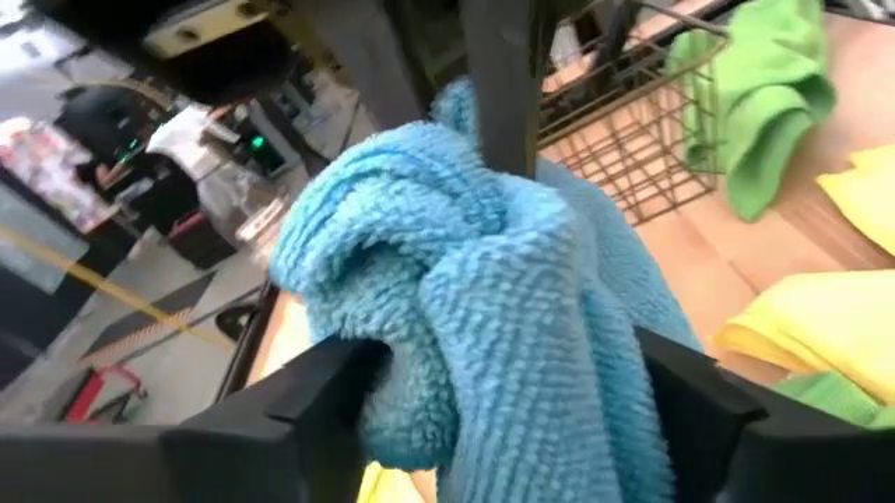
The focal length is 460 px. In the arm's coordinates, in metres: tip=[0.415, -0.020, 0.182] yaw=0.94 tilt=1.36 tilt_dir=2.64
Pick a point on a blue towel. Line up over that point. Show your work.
Blue towel: at (464, 263)
Going straight down, the gripper lands at: (493, 335)
Gap right in the picture: about 0.012 m, ignoring height (the point only appears left of the landing spot because of the viewpoint)
Gap up in the picture: about -0.021 m, ignoring height (the point only appears above the landing spot because of the viewpoint)
Picture right, in the arm's axes = (cos(yaw), sin(yaw)) = (cos(0.94), sin(0.94)) = (0.590, 0.808)
Picture up, in the arm's axes = (-sin(yaw), cos(yaw)) = (-0.808, 0.590)
Move = gap right * picture right + gap up * picture up = 0.012 * (0.590, 0.808) + (-0.021) * (-0.808, 0.590) = (0.024, -0.003) m
Goal = tip + move = (0.415, -0.020) + (0.024, -0.003) = (0.439, -0.023) m
Distance to move = sqrt(0.024^2 + (-0.003)^2) = 0.024 m
Lined up before the move (within 0.02 m)? 0.024 >= 0.02, so no
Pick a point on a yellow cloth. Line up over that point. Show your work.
Yellow cloth: at (815, 326)
Going straight down, the gripper lands at: (493, 335)
Gap right in the picture: about 0.108 m
Gap up in the picture: about 0.088 m
Picture right, in the arm's axes = (cos(yaw), sin(yaw)) = (cos(0.94), sin(0.94)) = (0.590, 0.808)
Picture up, in the arm's axes = (-sin(yaw), cos(yaw)) = (-0.808, 0.590)
Move = gap right * picture right + gap up * picture up = 0.108 * (0.590, 0.808) + 0.088 * (-0.808, 0.590) = (-0.007, 0.139) m
Goal = tip + move = (0.415, -0.020) + (-0.007, 0.139) = (0.408, 0.119) m
Distance to move = sqrt((-0.007)^2 + 0.139^2) = 0.139 m
Lined up before the move (within 0.02 m)? 0.139 >= 0.02, so no
